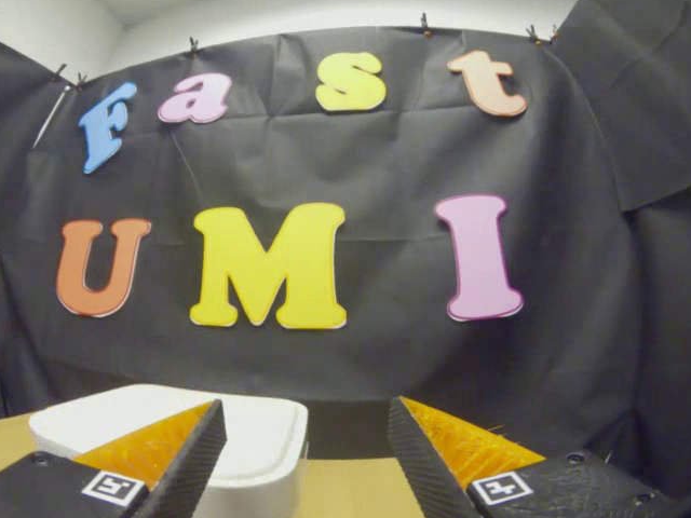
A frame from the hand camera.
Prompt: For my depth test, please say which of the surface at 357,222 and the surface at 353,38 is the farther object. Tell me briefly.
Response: The surface at 353,38 is more distant.

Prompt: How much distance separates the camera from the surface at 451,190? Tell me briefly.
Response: Somewhere near 71.6 cm.

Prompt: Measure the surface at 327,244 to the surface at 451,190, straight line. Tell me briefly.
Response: My estimate is 30.1 cm.

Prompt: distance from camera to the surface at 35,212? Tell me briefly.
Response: About 74.0 cm.

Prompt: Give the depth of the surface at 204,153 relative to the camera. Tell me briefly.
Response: The camera is 77.3 cm from the surface at 204,153.

